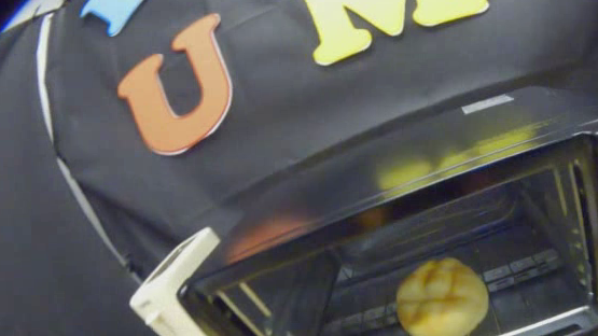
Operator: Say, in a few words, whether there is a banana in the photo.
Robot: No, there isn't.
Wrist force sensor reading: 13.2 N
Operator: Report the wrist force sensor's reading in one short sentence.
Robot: The wrist force sensor reads 13.2 N.
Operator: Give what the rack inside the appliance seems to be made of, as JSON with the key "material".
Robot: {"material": "metal"}
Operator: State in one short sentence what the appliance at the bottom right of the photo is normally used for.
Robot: It is normally used for baking, toasting or heating food.
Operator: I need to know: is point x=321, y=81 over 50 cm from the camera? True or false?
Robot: true
